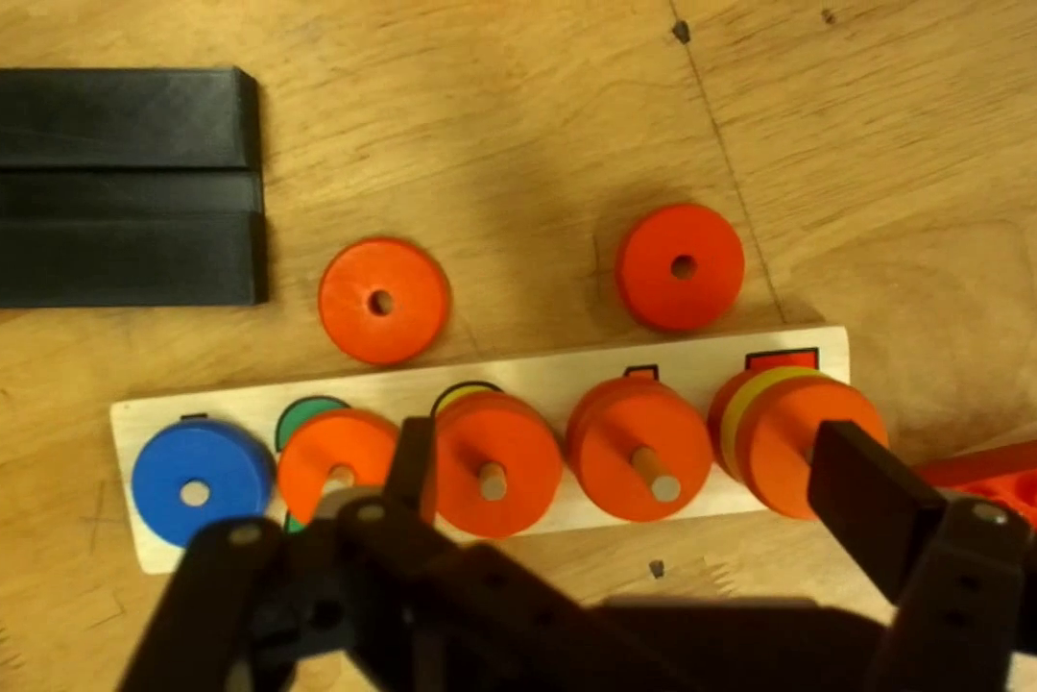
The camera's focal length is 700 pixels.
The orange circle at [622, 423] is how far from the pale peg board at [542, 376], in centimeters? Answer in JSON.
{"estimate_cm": 2.8}
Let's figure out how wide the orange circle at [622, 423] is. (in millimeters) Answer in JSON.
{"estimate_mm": 40}
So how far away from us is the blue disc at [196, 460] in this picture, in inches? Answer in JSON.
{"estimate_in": 7.7}
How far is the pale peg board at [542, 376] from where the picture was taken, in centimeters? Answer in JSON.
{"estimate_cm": 20.5}
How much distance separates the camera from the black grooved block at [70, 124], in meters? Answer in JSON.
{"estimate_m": 0.187}
